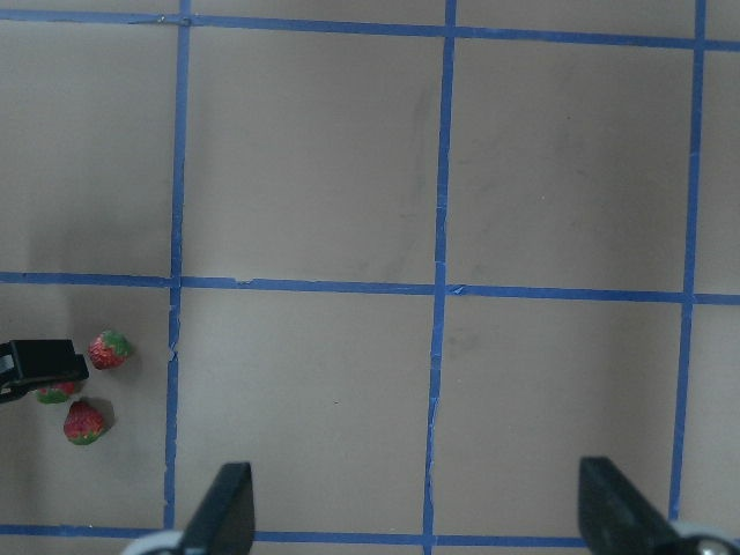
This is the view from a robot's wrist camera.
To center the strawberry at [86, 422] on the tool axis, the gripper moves 26.8 cm left and 10.1 cm down.
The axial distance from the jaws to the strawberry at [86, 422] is 30.2 cm.
